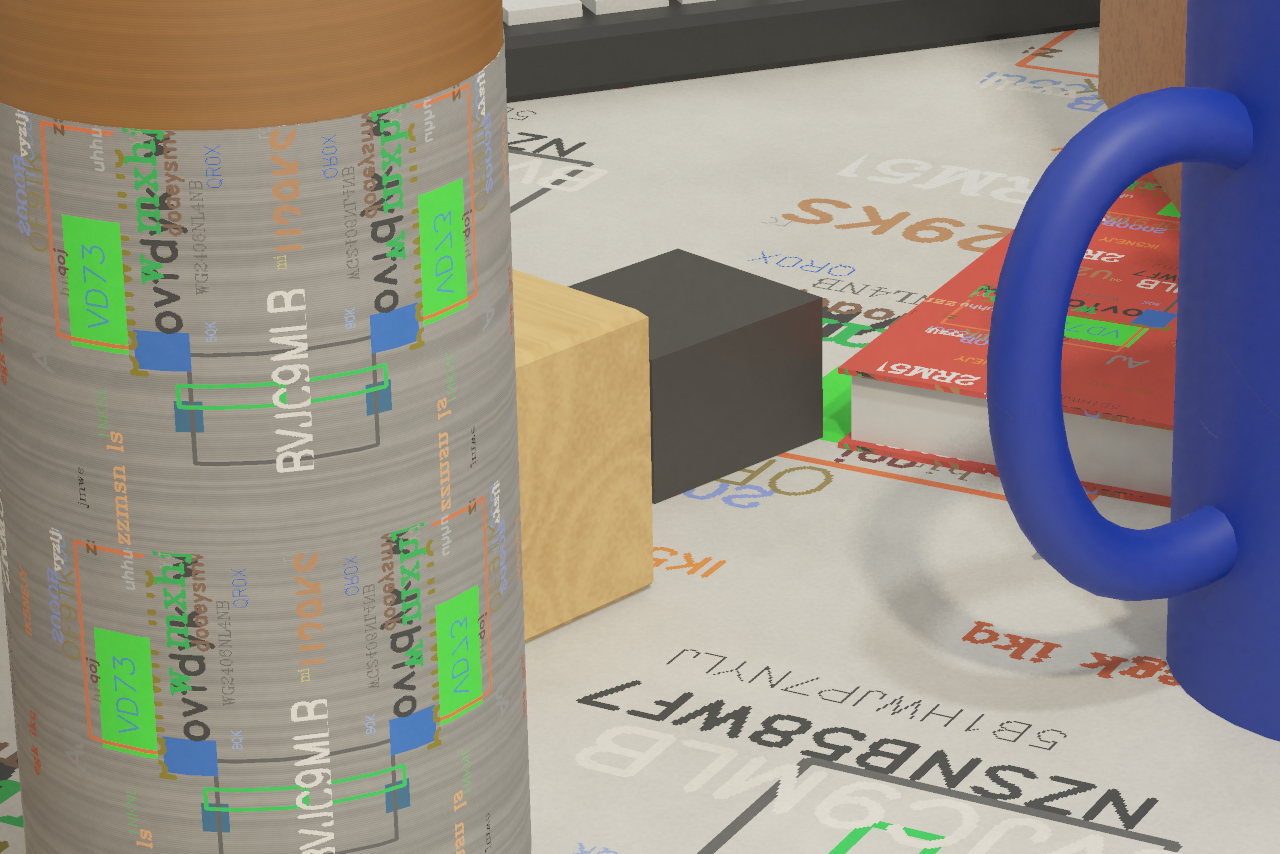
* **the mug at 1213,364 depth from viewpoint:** 56 centimetres
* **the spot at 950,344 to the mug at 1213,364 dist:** 12 centimetres
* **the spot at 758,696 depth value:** 58 centimetres
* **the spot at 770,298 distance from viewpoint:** 66 centimetres
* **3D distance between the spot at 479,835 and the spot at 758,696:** 10 centimetres
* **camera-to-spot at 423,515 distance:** 47 centimetres
